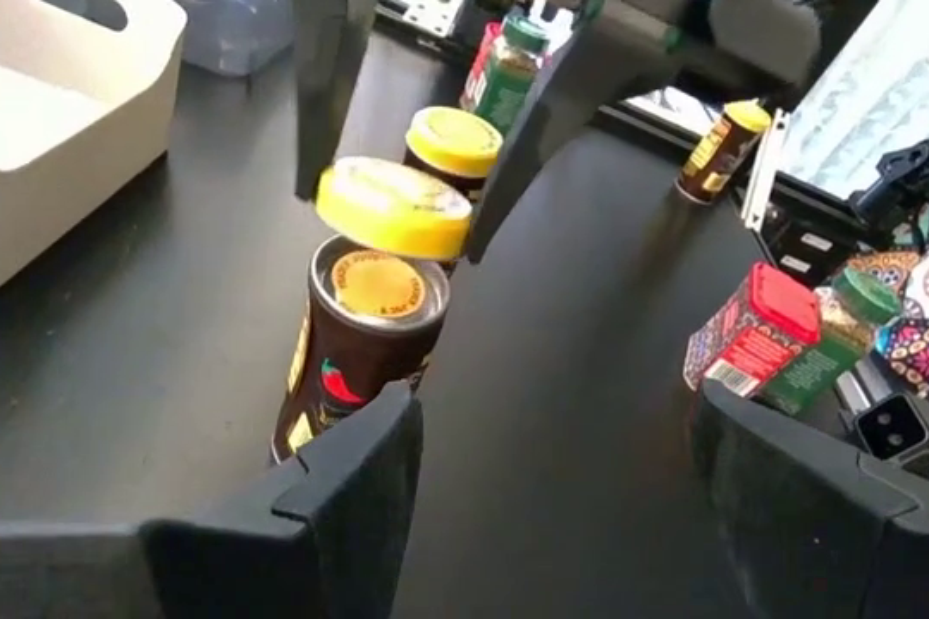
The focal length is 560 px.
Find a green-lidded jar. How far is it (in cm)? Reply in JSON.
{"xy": [859, 301], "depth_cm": 35.0}
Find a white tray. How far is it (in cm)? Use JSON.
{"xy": [59, 83], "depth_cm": 33.8}
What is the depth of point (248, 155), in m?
0.375
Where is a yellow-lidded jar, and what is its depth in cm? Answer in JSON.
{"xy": [387, 205], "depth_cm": 15.2}
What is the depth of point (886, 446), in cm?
39.5
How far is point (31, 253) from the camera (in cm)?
25.3
